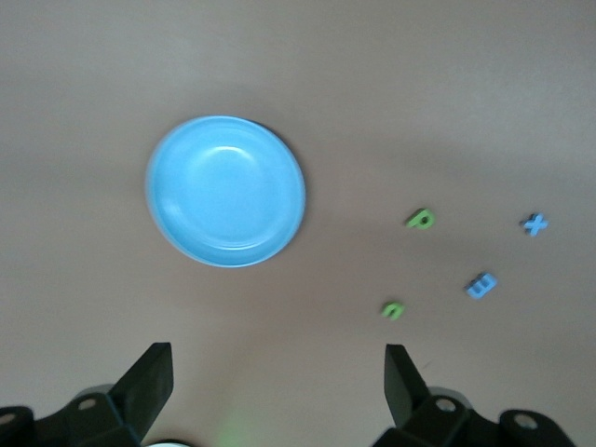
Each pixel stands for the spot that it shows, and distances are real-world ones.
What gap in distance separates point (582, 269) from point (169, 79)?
2.044 ft

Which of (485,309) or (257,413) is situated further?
(257,413)

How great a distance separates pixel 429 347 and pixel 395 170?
0.946 ft

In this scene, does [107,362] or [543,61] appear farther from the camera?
[107,362]

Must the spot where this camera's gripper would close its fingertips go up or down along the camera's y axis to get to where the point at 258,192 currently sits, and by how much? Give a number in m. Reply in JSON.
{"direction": "up", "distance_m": 0.109}

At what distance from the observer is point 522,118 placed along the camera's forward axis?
451mm

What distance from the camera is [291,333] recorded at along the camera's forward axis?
562 millimetres

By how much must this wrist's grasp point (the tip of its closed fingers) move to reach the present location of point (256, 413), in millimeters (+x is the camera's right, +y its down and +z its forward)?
(-66, 256, 451)

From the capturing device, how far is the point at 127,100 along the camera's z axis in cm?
45.2

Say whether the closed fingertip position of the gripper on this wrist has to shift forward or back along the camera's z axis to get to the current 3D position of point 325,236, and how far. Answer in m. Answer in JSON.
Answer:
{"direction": "forward", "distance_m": 0.342}

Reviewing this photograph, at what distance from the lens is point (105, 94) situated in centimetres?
45.1

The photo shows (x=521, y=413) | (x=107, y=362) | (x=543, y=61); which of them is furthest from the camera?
(x=107, y=362)

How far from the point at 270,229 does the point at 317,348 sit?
21.2 centimetres

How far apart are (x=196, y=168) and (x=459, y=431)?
439 millimetres

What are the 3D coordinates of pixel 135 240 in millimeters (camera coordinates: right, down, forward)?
(-237, 19, 516)

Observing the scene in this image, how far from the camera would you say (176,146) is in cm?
46.3

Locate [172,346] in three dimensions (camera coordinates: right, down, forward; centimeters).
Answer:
(-20.5, 19.1, 57.4)

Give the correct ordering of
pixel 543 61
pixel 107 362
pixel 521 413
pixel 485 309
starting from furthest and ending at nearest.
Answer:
pixel 107 362 → pixel 485 309 → pixel 543 61 → pixel 521 413

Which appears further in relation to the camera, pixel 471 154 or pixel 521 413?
pixel 471 154

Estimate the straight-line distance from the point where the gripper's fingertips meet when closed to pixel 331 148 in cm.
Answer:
34.9

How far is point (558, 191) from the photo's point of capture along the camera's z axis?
0.480m

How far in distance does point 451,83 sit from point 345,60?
132 mm

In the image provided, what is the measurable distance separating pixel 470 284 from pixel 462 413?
0.472m

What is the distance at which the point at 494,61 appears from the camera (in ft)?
1.413

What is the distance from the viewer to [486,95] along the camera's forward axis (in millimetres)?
443

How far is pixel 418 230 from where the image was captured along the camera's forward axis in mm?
501

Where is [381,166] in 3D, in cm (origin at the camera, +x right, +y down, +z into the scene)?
(10.5, -8.0, 47.3)
